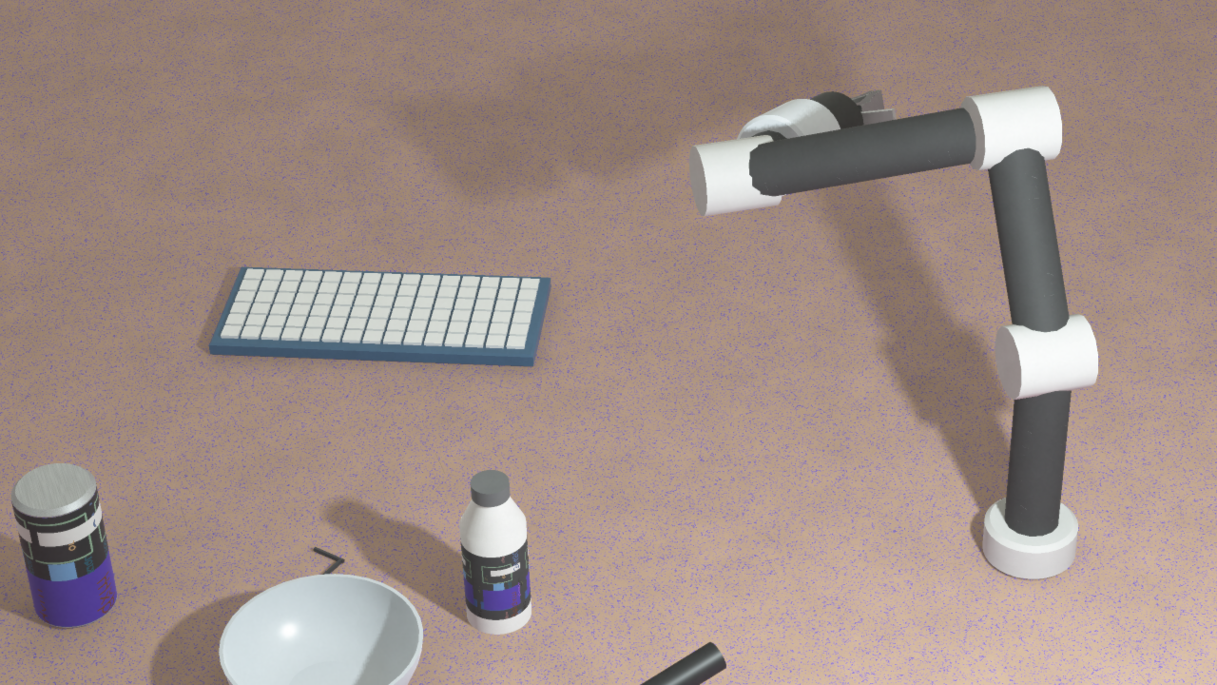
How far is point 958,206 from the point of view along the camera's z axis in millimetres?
2447

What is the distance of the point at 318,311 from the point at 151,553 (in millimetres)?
343

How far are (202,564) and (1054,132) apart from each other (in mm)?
772

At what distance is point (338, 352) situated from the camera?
225.8 centimetres

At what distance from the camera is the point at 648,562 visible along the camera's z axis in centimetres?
201.7

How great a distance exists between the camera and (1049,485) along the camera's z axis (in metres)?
1.95

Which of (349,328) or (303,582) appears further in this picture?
(349,328)

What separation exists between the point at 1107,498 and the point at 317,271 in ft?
2.56

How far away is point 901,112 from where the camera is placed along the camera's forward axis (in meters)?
2.60

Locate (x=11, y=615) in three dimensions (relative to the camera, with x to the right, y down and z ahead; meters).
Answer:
(-0.481, 0.219, 1.987)

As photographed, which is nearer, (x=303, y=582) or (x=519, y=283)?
(x=303, y=582)

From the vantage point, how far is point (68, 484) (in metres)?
1.93

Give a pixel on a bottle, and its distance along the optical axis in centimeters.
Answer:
(494, 557), 190.6 centimeters

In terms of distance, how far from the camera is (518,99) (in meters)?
2.65

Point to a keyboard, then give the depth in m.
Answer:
[383,316], 2.290 m

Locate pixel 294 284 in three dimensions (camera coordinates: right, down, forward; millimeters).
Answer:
(-298, -54, 2337)

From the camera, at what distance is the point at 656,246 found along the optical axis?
2.40m

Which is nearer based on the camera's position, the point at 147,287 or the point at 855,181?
the point at 855,181

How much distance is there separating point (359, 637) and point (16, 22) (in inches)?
46.49
